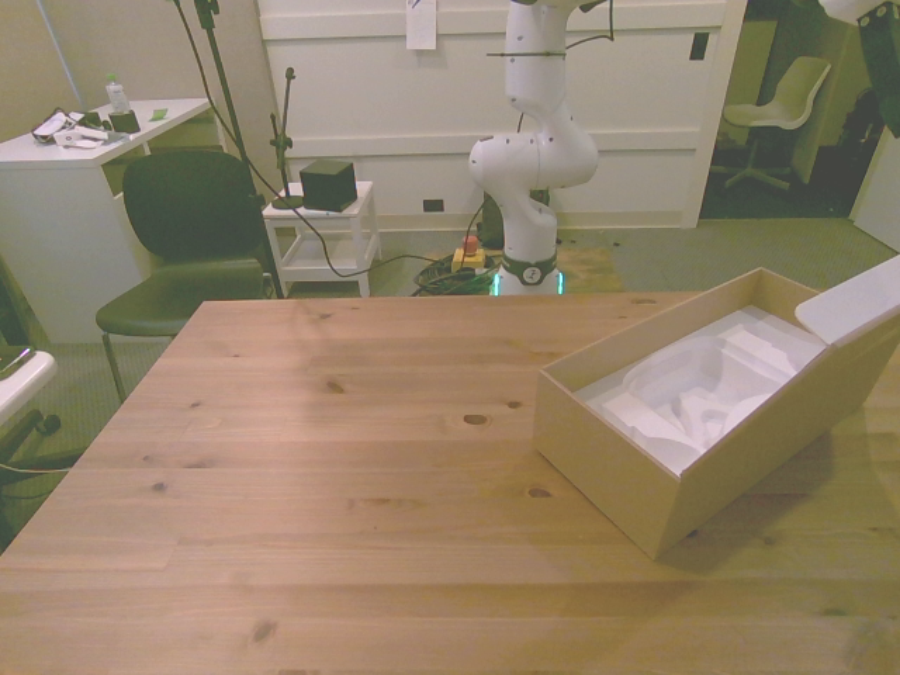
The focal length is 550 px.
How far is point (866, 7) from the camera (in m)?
0.440
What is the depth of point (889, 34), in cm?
43.6
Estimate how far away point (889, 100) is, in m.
0.444
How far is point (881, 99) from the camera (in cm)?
44.9
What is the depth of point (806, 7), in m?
0.636
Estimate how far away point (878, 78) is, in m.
0.448
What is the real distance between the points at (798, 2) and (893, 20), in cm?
24.2
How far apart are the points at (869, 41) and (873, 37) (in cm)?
0.4
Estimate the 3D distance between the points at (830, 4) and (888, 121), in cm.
10.4
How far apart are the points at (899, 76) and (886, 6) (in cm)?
5.6
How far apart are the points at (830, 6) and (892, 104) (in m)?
0.093
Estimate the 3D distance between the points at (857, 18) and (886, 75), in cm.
5.5
